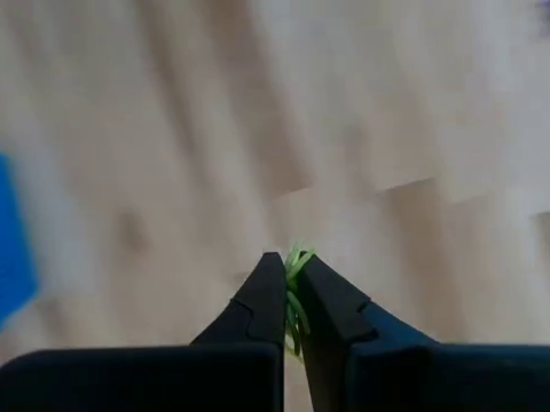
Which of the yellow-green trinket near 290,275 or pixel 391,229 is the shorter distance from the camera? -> yellow-green trinket near 290,275
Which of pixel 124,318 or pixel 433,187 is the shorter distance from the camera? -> pixel 433,187
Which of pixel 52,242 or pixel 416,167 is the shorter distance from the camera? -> pixel 416,167
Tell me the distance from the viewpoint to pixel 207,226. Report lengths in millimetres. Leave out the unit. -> 288
